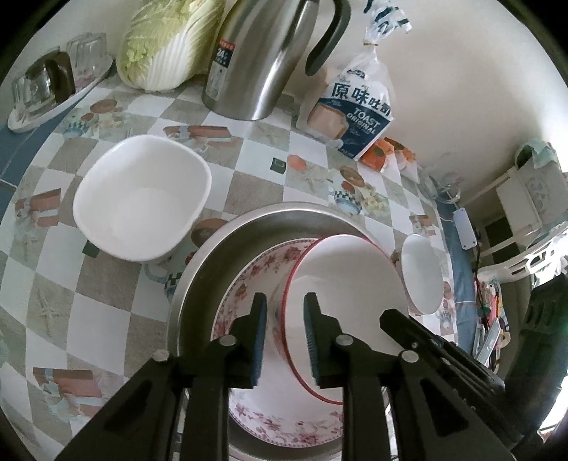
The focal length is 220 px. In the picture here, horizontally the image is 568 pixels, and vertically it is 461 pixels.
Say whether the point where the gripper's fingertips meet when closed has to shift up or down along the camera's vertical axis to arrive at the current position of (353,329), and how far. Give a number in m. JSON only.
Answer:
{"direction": "down", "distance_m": 0.039}

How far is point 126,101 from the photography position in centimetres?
21.9

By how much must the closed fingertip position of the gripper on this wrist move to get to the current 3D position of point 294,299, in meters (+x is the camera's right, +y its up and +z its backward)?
(0.009, -0.011, -0.045)

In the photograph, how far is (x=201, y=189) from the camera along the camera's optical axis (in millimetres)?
161

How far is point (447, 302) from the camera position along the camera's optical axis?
34.2 centimetres

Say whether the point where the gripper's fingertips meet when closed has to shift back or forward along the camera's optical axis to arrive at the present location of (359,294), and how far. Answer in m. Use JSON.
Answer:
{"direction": "forward", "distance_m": 0.041}

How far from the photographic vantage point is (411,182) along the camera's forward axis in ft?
1.457

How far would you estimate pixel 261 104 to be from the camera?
283 mm

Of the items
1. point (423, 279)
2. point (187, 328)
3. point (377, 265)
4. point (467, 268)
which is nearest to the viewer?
point (187, 328)

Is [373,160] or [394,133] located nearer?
[373,160]

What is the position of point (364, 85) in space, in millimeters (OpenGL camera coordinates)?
(115, 222, -232)

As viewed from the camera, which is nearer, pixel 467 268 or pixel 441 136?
pixel 441 136

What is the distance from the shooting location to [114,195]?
0.166 m

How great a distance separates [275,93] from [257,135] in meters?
0.077

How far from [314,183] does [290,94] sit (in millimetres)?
242

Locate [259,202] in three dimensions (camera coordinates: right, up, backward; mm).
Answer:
(-27, 47, -247)

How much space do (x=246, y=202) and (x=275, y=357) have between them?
0.165 meters

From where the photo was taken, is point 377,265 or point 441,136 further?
point 441,136

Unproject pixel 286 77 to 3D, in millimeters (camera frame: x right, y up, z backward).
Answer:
(5, 249, -256)

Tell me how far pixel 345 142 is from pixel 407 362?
350mm

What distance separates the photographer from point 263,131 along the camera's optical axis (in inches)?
11.77

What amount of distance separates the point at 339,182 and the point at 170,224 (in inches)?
9.66

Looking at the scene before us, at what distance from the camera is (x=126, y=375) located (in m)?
0.128

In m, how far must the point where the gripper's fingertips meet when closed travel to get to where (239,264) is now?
0.041

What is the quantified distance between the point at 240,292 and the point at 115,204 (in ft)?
0.538

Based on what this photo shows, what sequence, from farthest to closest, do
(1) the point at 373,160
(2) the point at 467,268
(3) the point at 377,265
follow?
1. (2) the point at 467,268
2. (1) the point at 373,160
3. (3) the point at 377,265

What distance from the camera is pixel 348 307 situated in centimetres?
17.5
